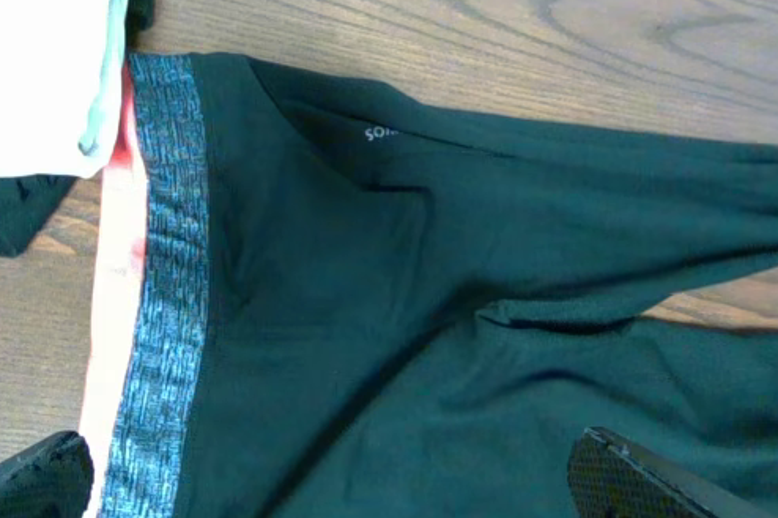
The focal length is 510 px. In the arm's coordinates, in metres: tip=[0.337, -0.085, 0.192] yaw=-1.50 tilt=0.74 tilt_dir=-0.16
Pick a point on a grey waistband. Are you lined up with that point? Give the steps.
Grey waistband: pixel (161, 307)
Where the gripper would land if lowered vertically: (256, 428)
Error right in the image ≈ -0.055 m
Error up in the image ≈ 0.063 m
Image right, in the arm's axes = (cos(yaw), sin(yaw)) = (cos(-1.50), sin(-1.50)) = (0.071, -0.997)
Image up, in the arm's axes = (-sin(yaw), cos(yaw)) = (0.997, 0.071)
Move = error right × image right + error up × image up = -0.055 × (0.071, -0.997) + 0.063 × (0.997, 0.071) = (0.059, 0.059) m
Target = tip + move = (0.337, -0.085) + (0.059, 0.059) = (0.396, -0.026) m
Length of the move = √(0.059² + 0.059²) = 0.083 m
Lined up (within 0.02 m)? 0.083 ≥ 0.02, so no
